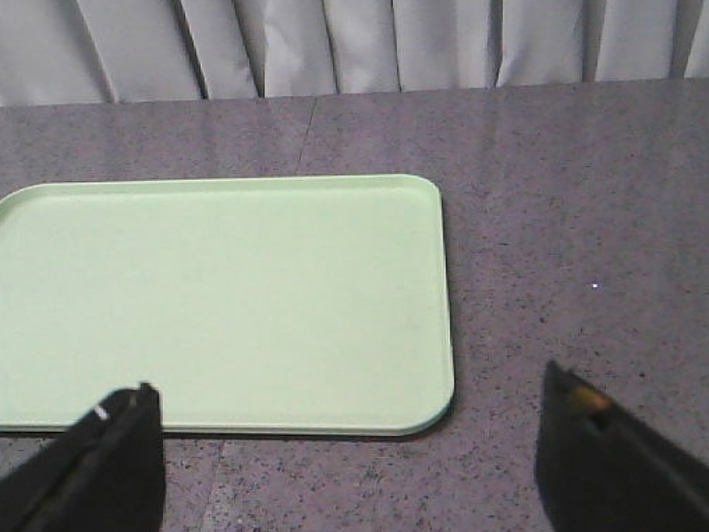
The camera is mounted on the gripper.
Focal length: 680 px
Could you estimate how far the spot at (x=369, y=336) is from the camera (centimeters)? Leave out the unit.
43.9
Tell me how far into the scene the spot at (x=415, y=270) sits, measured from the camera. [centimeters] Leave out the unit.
48.8
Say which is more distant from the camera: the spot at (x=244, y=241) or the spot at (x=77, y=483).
spot at (x=244, y=241)
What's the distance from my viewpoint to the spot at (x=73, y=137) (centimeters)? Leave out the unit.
71.5
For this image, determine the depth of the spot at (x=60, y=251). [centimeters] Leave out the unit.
53.6
